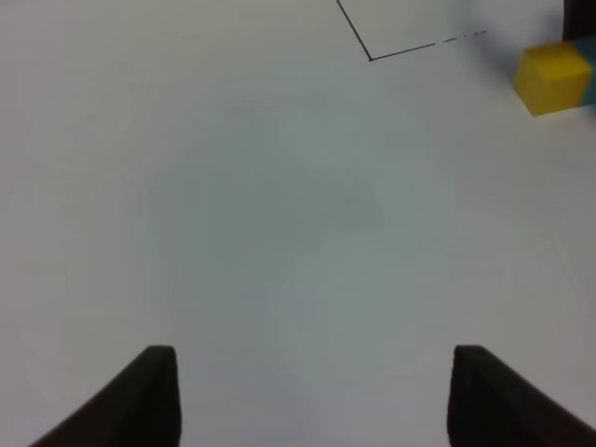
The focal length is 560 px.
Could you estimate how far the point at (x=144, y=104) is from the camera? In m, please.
Roughly 0.50 m from the viewpoint.
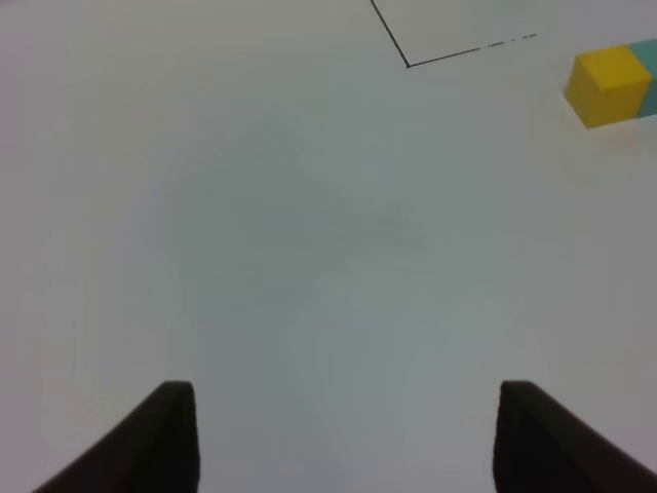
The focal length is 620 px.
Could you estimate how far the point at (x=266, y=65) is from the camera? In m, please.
Roughly 0.54 m from the viewpoint.
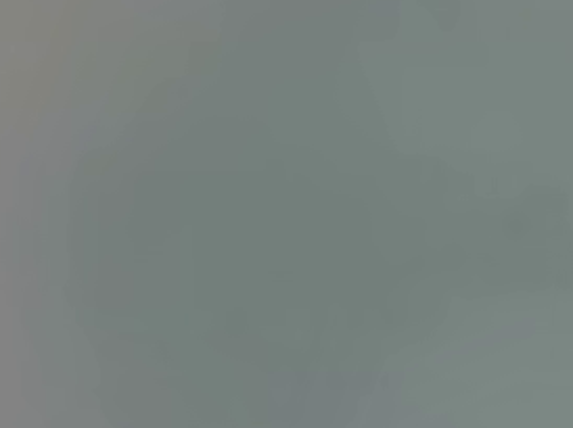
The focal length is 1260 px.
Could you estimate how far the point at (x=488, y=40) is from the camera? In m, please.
Roughly 0.49 m from the viewpoint.
